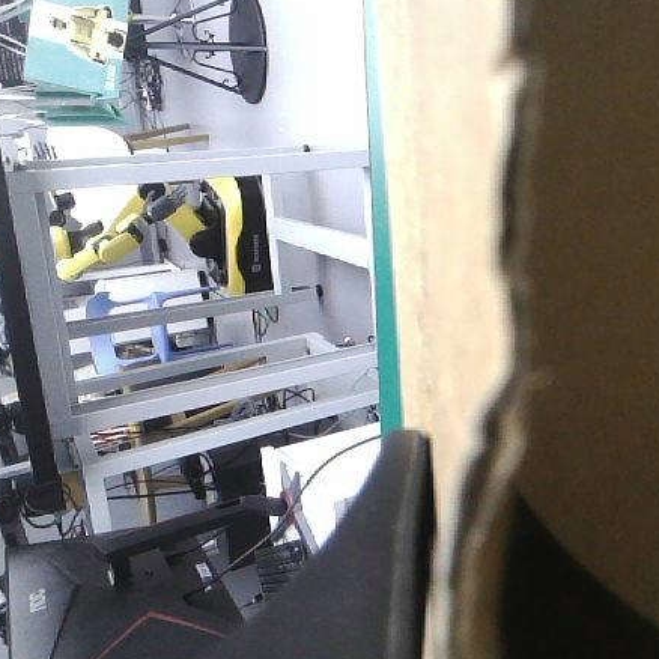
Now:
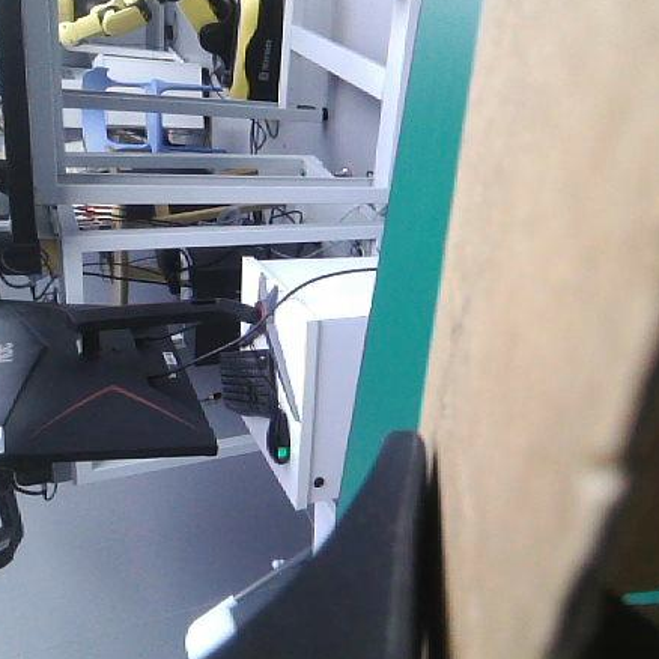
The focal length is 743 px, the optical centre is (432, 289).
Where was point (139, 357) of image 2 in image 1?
[172, 575]
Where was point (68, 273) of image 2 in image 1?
[93, 501]
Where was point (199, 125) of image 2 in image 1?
[203, 325]
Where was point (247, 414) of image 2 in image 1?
hidden
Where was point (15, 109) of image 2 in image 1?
[24, 353]
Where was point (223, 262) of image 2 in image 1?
[244, 456]
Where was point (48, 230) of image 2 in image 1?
[68, 464]
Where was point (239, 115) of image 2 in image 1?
[240, 309]
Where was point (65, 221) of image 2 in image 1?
[83, 451]
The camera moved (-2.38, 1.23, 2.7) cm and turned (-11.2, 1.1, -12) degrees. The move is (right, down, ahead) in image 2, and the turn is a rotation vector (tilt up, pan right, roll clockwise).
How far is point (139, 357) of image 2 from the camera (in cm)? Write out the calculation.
Match in image 1: (172, 575)
Lens distortion: small
With the camera's turn undone = (172, 575) rotated by (11.2, -1.1, 12) degrees = (131, 362)
Shift in x = 131 - 139 = -8 px, too small to triangulate
Estimated depth: about 157.3 cm
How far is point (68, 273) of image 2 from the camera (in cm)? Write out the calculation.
Match in image 1: (93, 501)
Lens distortion: small
With the camera's turn undone = (93, 501) rotated by (11.2, -1.1, 12) degrees = (64, 278)
Shift in y = 278 - 273 = 5 px, too small to triangulate
Estimated depth: about 195.6 cm
